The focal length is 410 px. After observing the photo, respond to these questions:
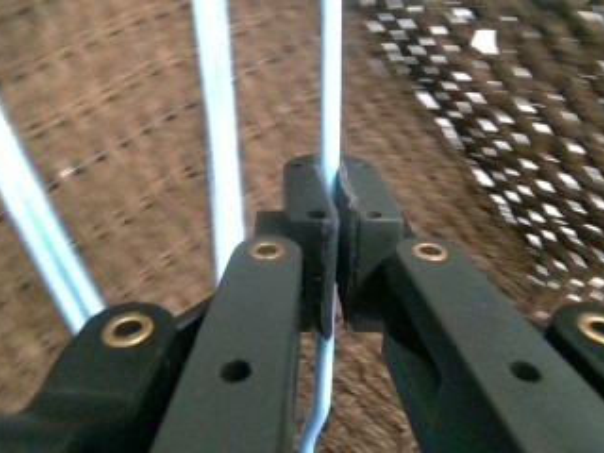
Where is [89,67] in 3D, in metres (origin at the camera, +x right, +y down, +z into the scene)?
(-0.094, -0.071, 0.180)

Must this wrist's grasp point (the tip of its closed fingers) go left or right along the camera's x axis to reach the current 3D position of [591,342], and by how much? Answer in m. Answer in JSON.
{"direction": "right", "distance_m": 0.039}

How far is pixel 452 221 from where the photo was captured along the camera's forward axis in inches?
8.86

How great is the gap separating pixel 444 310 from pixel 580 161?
6.26 inches

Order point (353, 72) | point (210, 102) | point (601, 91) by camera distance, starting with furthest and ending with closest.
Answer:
1. point (353, 72)
2. point (210, 102)
3. point (601, 91)

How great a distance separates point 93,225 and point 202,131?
6.4cm

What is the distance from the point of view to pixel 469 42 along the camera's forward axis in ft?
0.617

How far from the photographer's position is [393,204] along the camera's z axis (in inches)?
3.58

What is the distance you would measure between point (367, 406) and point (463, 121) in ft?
0.497

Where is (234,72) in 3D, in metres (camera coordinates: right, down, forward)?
(-0.033, -0.076, 0.202)

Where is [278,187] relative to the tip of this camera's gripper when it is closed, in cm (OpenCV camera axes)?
(-1.5, -1.4, 9.0)

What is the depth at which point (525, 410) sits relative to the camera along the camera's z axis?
48mm

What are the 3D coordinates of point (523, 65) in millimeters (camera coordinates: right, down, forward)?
(96, -70, 178)

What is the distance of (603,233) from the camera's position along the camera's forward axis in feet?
0.628

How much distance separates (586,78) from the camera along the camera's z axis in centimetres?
16.4

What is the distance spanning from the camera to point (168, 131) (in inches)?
7.32

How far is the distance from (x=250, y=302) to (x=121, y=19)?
0.181 m

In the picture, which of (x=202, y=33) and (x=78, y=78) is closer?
(x=78, y=78)

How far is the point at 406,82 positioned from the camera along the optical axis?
9.07 inches

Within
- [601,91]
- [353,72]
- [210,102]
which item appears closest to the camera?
[601,91]

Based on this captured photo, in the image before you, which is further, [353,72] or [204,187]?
[353,72]

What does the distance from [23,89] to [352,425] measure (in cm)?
20.5

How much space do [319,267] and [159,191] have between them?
114mm

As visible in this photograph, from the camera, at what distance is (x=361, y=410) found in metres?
0.189

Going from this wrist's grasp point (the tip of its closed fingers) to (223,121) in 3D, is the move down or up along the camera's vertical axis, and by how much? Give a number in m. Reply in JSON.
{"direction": "up", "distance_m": 0.045}

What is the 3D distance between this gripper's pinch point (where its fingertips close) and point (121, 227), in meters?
0.102
